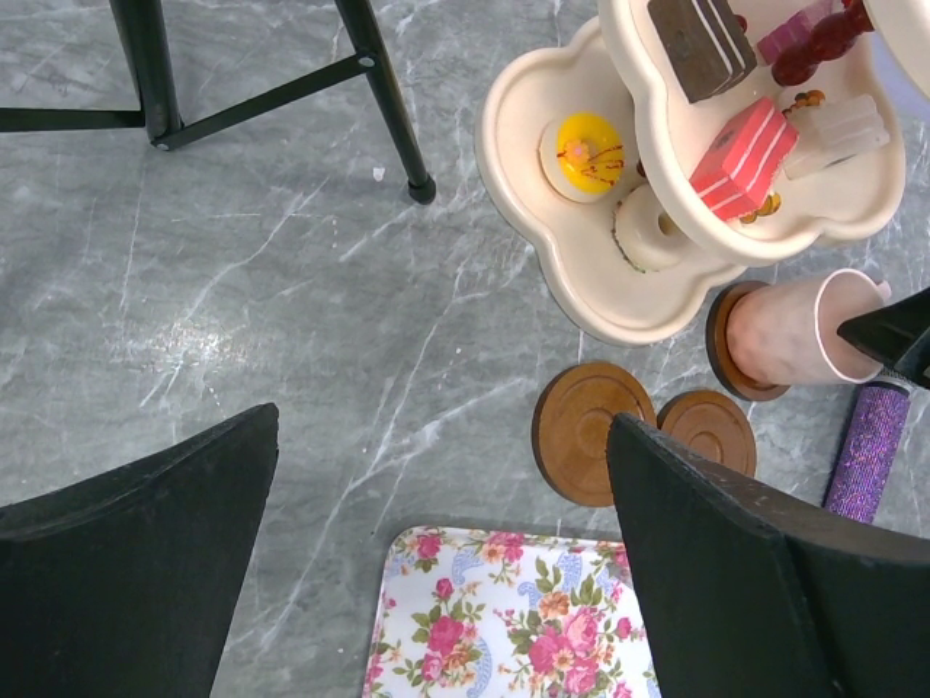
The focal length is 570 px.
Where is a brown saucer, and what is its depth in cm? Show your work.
Location: (579, 403)
Edge pixels: (555, 490), (620, 368)
Apparent span = √((620 - 555)² + (490 - 368)²) = 138 px
Physical span ≈ 10.8 cm
Depth = focal length × physical span / apparent span = 570 × 10.8 / 138 = 44.6 cm
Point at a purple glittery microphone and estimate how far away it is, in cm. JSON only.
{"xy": [882, 406], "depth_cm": 53.3}
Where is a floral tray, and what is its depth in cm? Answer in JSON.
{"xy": [488, 614], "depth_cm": 39.4}
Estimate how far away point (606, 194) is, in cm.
45.8
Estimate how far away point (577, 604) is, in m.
0.421
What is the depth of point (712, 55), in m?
0.315
